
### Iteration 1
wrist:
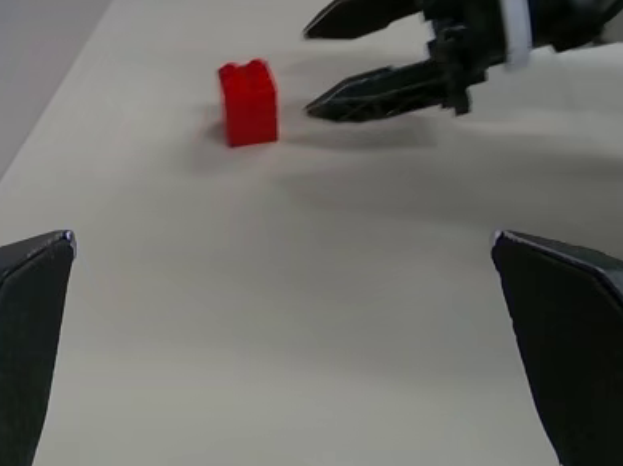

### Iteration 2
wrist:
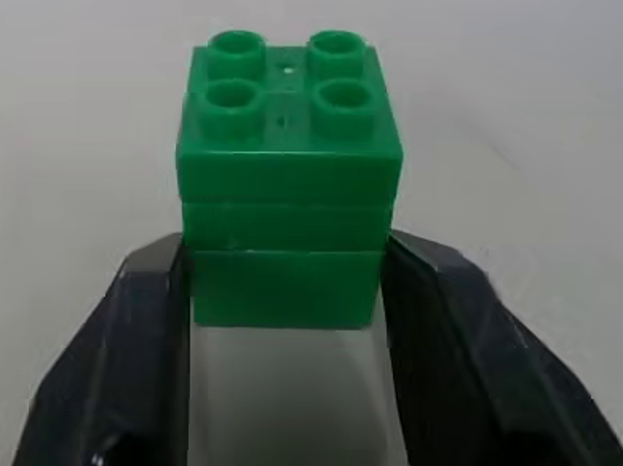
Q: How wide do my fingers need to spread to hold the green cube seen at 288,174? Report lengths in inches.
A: 1.2
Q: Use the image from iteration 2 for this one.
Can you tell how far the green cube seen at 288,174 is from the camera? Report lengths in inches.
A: 3.5
